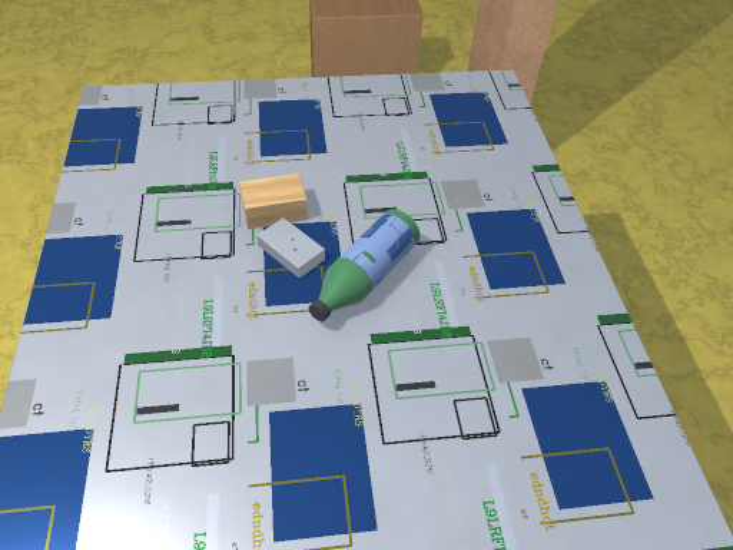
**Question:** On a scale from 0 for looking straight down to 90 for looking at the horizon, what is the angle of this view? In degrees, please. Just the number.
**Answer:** 40

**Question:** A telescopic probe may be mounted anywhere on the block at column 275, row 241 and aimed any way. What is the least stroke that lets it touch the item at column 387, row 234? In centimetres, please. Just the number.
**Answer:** 4

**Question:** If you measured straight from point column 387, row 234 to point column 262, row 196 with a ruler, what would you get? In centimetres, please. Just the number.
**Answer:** 22

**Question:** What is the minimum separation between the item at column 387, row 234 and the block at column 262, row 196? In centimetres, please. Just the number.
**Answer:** 11

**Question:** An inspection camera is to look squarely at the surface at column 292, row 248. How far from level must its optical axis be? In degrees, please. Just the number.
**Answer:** 90

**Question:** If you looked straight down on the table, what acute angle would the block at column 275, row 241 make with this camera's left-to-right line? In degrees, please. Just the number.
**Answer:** 43

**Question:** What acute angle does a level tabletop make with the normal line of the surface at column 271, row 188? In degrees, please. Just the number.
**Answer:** 90

